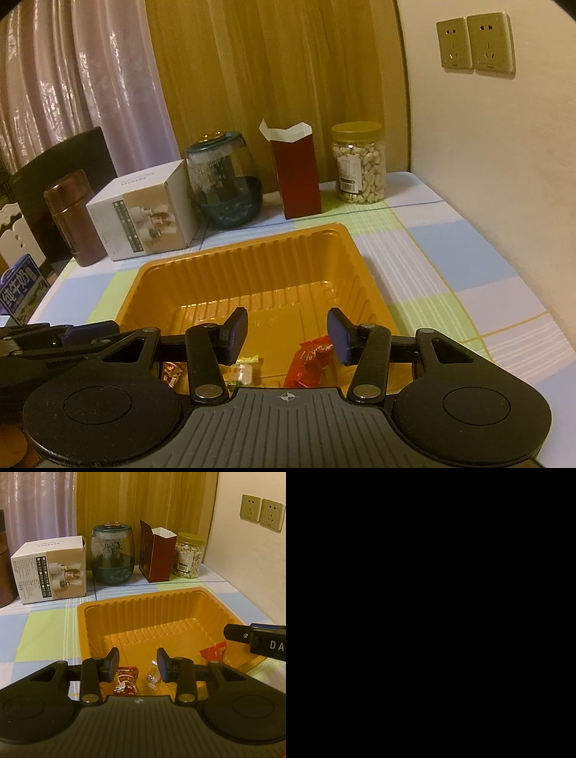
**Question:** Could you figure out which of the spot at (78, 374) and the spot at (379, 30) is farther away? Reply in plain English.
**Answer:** The spot at (379, 30) is the farther one.

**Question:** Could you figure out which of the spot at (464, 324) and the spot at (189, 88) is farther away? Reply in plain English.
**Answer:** The spot at (189, 88) is the farther one.

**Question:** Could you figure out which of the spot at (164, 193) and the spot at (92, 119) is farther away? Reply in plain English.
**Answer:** The spot at (92, 119) is the farther one.

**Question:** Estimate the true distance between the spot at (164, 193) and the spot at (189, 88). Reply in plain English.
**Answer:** About 0.233 metres.

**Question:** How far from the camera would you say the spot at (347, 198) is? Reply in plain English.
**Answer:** 0.489 metres from the camera.

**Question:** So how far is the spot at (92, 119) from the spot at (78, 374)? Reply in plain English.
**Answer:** It's about 1.664 metres.

